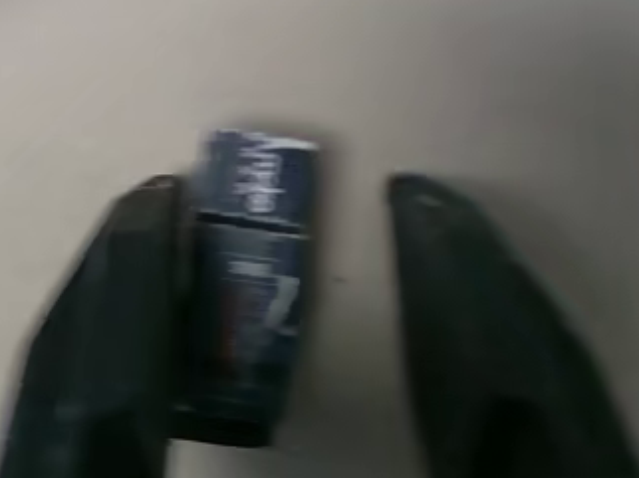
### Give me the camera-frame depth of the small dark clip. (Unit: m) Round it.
About 0.11 metres.

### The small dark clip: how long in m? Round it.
About 0.04 metres.

